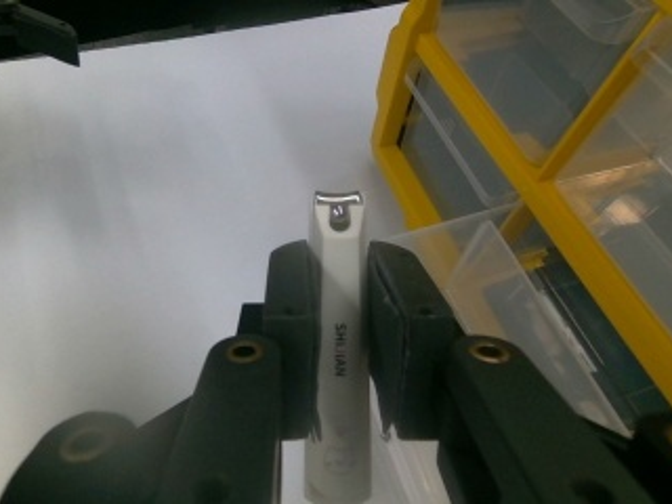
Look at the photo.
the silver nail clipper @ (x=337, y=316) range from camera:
8.8 centimeters
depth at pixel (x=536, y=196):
22.7 centimeters
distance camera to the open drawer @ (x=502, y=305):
24.6 centimeters
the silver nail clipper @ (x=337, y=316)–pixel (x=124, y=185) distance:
30.7 centimeters
